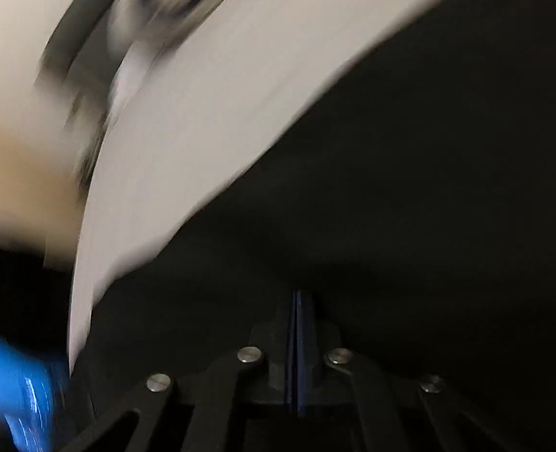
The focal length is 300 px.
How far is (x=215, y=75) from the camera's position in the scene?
418 mm

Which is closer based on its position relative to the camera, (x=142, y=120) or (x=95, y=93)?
(x=142, y=120)

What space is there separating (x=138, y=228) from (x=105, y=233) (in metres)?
0.204

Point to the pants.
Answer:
(445,174)

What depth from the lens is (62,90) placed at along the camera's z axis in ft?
4.940

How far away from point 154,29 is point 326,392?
103.0 cm

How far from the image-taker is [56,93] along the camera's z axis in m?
1.505

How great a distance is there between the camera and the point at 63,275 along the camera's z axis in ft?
3.565

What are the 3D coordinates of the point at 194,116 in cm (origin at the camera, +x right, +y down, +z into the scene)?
(-12.0, -15.3, 39.5)

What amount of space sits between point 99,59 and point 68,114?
1.866 ft

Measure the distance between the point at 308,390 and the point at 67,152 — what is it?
7.779ft

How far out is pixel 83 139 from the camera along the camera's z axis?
5.818 ft

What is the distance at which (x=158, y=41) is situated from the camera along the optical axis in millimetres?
821

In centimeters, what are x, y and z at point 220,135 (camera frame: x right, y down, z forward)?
(-6.2, -9.6, 30.6)

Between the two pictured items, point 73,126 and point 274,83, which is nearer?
point 274,83

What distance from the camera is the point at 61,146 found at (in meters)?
1.711

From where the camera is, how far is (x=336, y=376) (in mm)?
79

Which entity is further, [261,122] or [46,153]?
[46,153]
